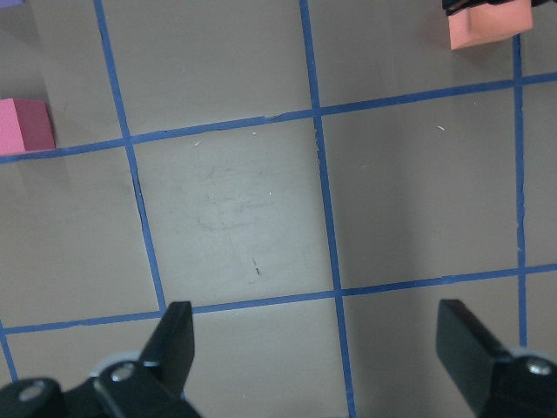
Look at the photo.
Q: How far does point <393, 318> lie from the point of view of this shot? No need to be exact.
A: ~55 cm
Q: Depth to point <318, 61>, please. No need to be exact.
A: ~48 cm
Q: How far off is point <199, 64> from whoever took this picture? No need to be exact.
A: ~49 cm
Q: Measure how far point <318, 61> and point <393, 318> are from each other. No need to be exact.
A: ~35 cm
Q: Point <106, 192> from point <199, 64>, distance? No need to be exact.
A: ~20 cm
Q: Give the 3D distance separating point <142, 96> and point <128, 235>. No need to be exact.
A: ~18 cm
